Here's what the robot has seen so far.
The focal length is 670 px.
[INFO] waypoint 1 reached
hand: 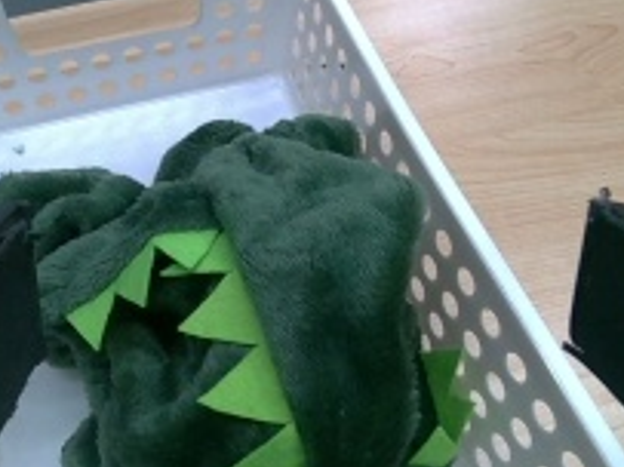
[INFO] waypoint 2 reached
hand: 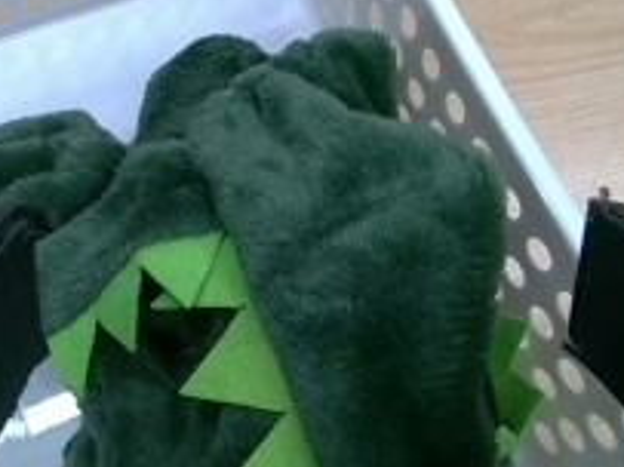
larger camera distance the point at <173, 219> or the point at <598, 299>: The point at <173, 219>
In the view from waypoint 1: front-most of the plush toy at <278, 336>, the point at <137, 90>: The plush toy at <278, 336>
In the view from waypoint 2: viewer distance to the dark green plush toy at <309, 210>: 0.120 m
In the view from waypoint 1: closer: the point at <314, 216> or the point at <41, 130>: The point at <314, 216>
